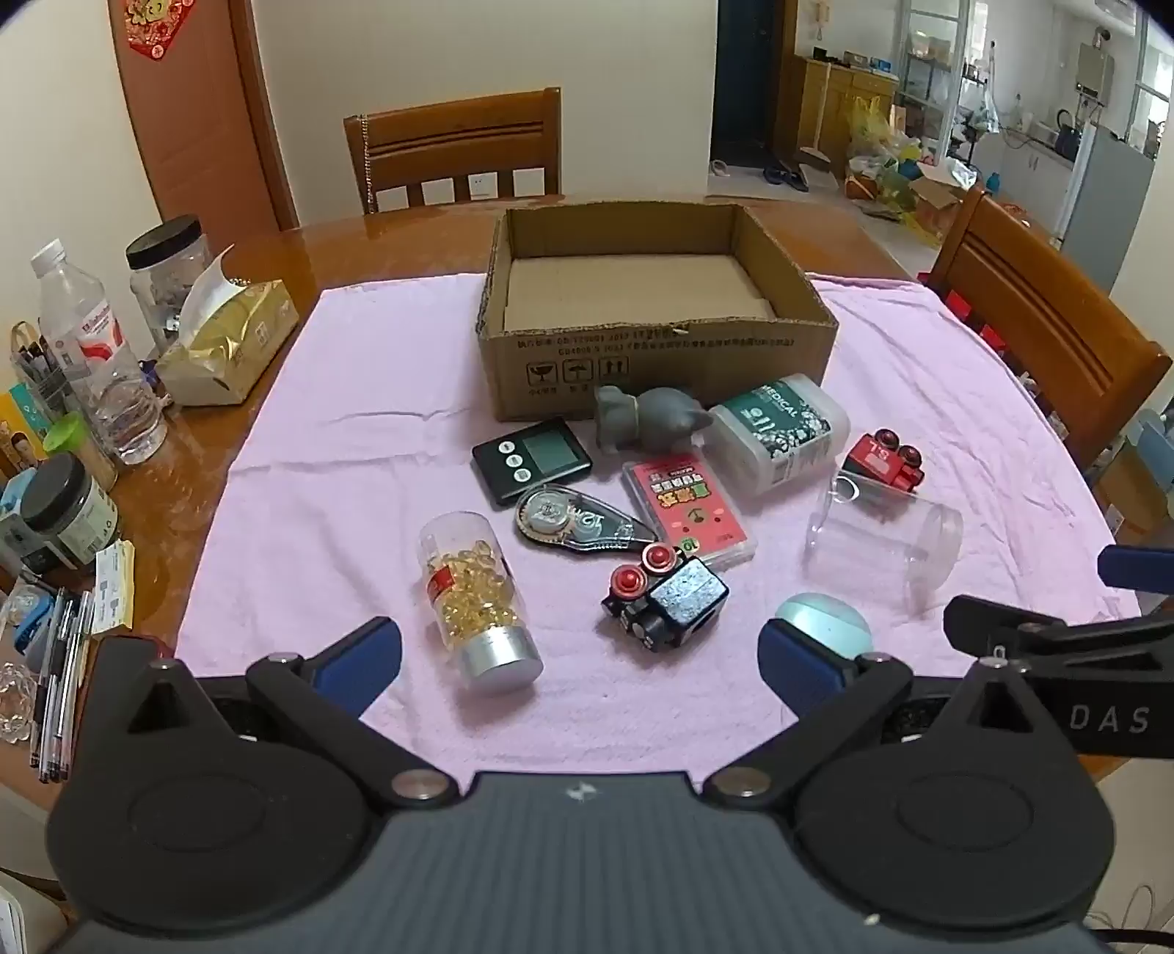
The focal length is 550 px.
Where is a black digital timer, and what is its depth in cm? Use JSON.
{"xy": [536, 455], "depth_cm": 36.6}
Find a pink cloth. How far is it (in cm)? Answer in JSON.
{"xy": [368, 425], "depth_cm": 39.9}
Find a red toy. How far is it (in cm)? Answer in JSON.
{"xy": [890, 461], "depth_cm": 33.1}
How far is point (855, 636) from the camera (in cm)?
26.0
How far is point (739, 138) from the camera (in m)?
3.295
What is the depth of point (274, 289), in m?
0.457
